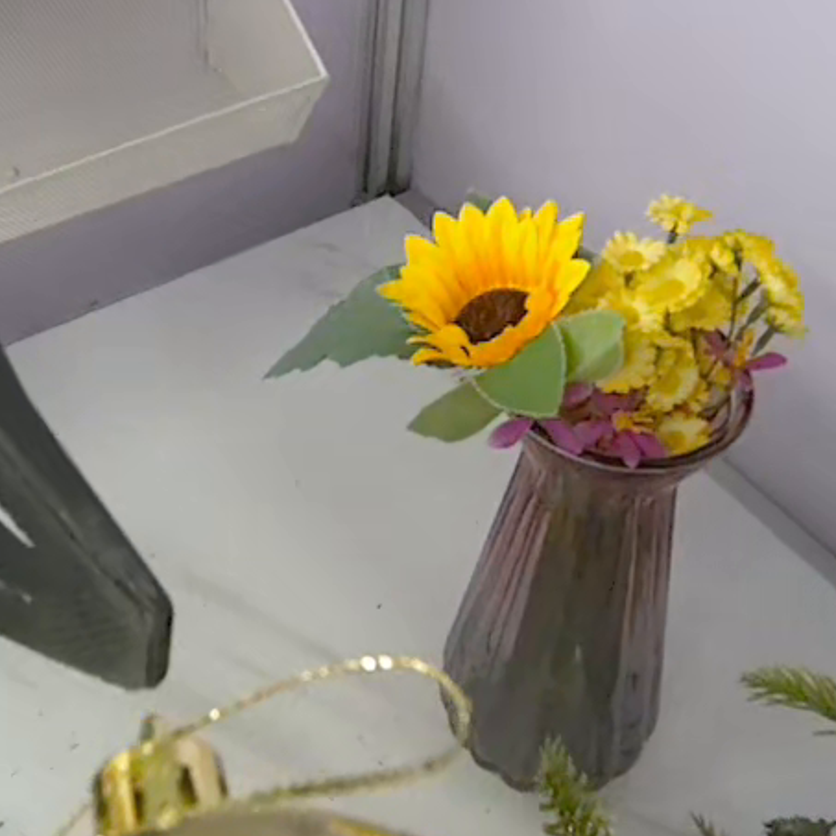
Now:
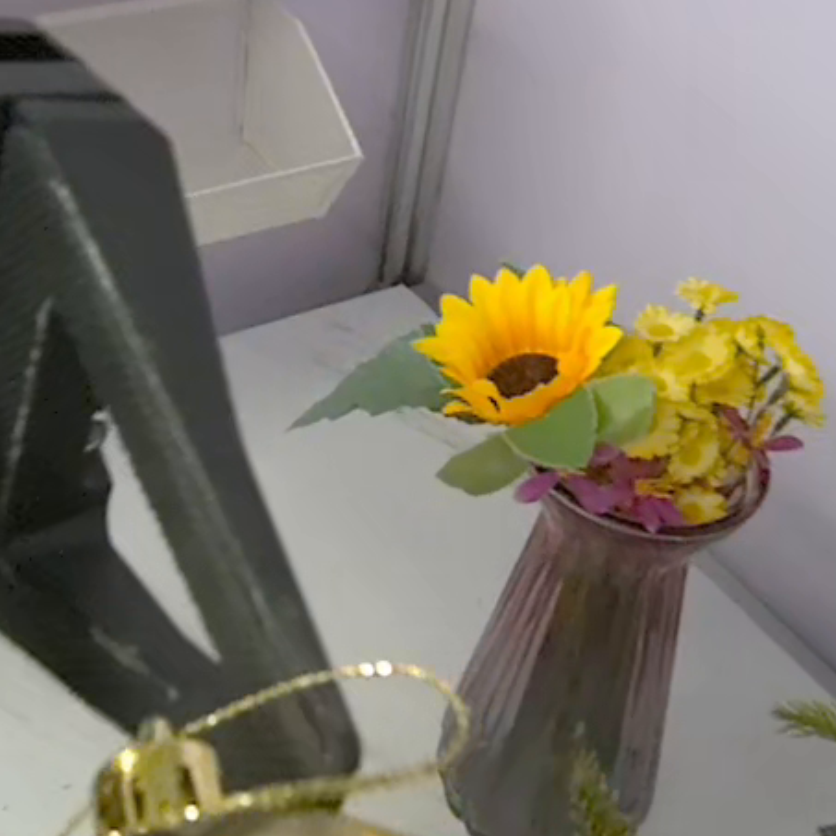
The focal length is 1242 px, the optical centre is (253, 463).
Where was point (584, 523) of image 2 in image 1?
[563, 461]
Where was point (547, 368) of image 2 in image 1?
[516, 305]
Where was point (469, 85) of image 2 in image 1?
out of view
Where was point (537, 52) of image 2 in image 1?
out of view
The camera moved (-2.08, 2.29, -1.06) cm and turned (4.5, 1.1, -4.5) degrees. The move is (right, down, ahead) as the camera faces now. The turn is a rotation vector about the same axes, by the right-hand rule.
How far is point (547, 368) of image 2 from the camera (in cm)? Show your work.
Match in image 1: (516, 305)
Lens distortion: small, but non-square pixels can throw off triangulation
Estimated depth ≈ 46.6 cm
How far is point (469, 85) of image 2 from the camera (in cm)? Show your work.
Match in image 1: out of view, so can't triangulate
Estimated depth ≈ 88.9 cm
